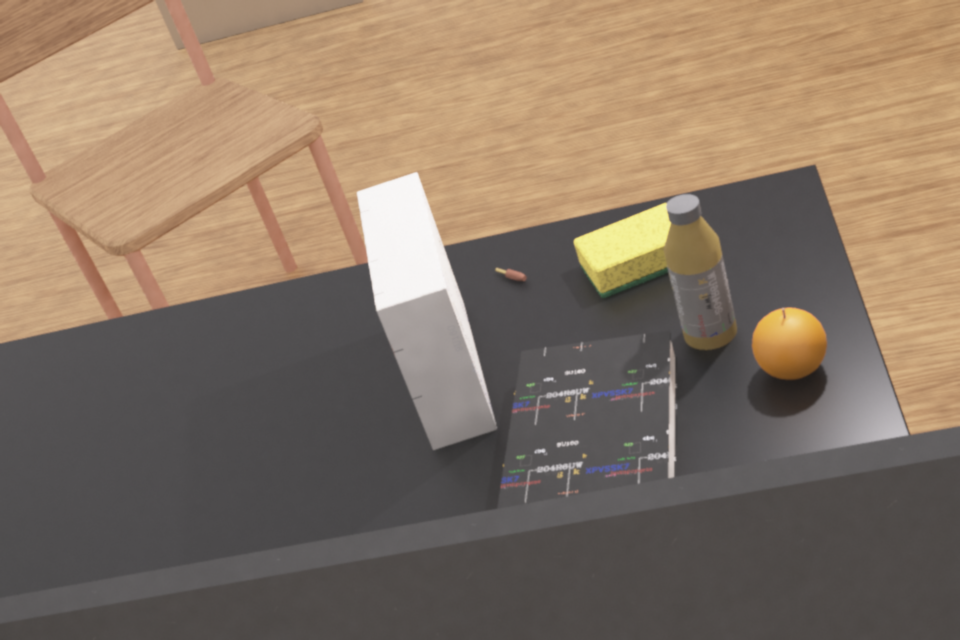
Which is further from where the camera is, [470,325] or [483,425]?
[470,325]

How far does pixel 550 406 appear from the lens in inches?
46.58

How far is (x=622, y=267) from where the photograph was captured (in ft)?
4.37

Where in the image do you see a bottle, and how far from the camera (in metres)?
(698,276), 1.187 metres

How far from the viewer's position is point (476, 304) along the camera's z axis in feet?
4.60

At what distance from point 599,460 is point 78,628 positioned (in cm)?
50.5

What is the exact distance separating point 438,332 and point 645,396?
0.19 m

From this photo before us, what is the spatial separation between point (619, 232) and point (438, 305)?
11.92 inches

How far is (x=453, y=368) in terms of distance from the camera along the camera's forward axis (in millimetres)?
1182

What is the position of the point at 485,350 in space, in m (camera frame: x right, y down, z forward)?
(0.006, 0.031, 1.333)

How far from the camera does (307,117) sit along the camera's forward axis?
2308mm

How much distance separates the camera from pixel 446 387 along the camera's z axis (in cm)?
119.3

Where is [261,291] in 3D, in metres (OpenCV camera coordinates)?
(-0.259, -0.034, 1.546)

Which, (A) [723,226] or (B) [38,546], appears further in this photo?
(A) [723,226]

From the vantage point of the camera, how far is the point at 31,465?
4.574ft

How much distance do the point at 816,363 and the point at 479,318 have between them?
1.245 feet

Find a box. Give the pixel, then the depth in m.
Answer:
(424, 312), 1.144 m

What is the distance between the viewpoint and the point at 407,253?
3.918 feet

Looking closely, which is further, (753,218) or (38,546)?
(753,218)
